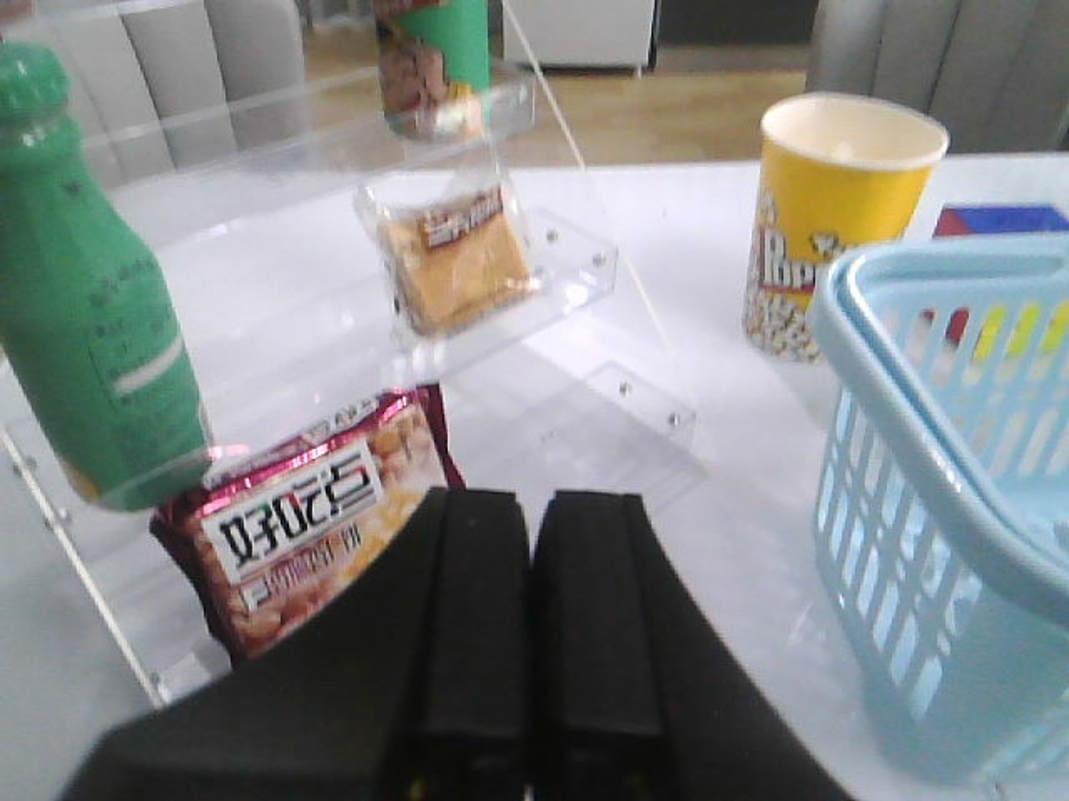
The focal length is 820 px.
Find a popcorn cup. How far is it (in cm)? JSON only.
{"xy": [841, 199], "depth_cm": 52.9}
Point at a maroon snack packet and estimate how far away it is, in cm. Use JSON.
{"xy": [276, 534], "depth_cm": 36.5}
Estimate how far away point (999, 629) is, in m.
0.30
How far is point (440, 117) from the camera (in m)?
0.47
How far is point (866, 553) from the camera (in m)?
0.41
